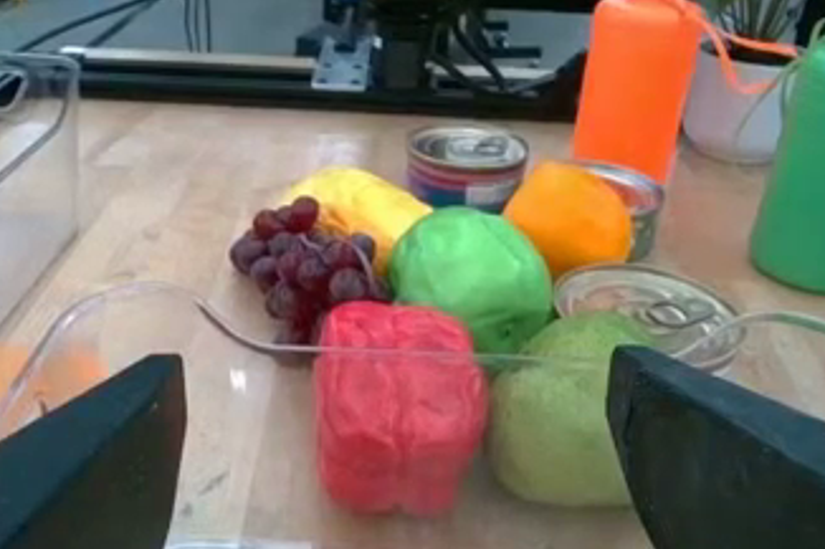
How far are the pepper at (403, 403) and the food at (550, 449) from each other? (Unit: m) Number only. 0.055
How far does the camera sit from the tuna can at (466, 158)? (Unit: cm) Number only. 54.8
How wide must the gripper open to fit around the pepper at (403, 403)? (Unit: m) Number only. 0.060
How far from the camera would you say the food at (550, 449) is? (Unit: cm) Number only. 29.2
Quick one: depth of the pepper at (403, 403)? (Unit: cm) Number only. 29.4
